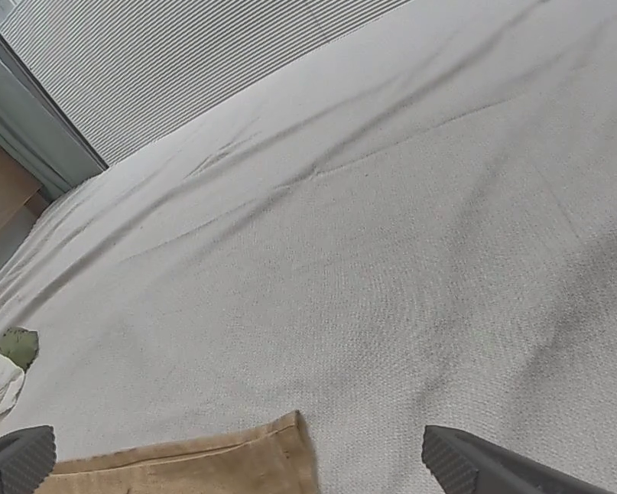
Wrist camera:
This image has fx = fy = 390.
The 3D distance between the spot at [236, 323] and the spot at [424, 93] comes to 0.357 metres.
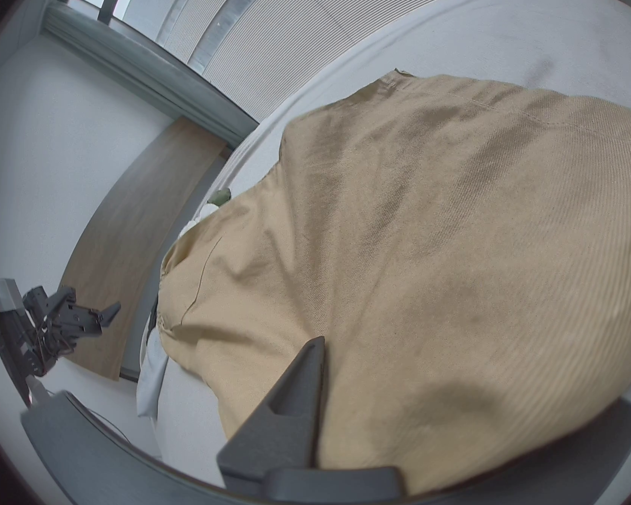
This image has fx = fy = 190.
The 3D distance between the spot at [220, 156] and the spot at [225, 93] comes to 0.427 metres.
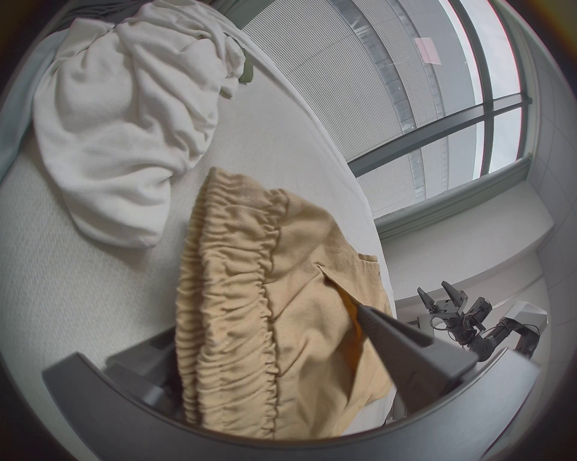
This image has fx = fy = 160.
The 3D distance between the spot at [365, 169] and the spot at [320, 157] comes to 1.086 metres.
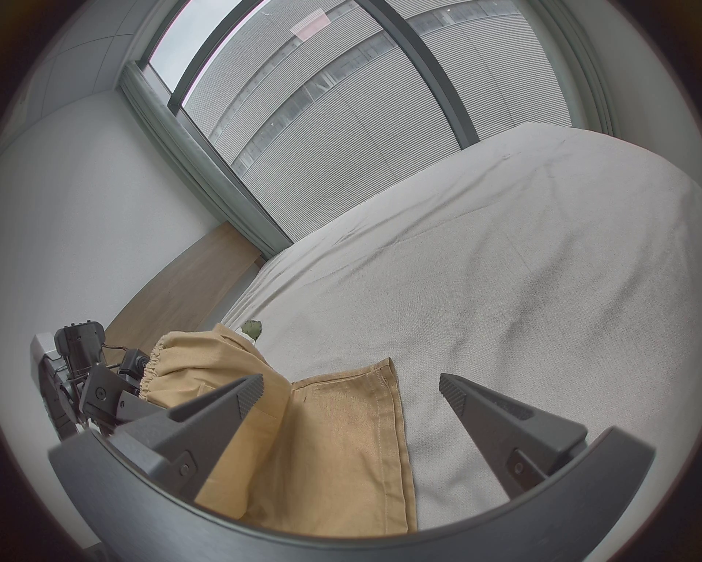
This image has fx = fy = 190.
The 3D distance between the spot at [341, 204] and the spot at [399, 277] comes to 1.006 metres.
